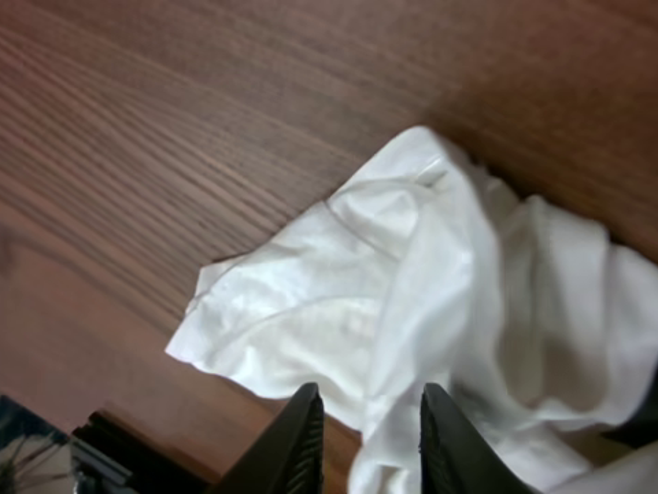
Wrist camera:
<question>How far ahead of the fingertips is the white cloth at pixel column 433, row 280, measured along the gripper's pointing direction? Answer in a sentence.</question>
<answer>Only counting the approach direction, the white cloth at pixel column 433, row 280 is forward of the fingertip plane by 1.6in.</answer>
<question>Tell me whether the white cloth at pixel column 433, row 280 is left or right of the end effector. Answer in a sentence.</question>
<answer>For alignment with the white cloth at pixel column 433, row 280, the direction of travel is right.</answer>
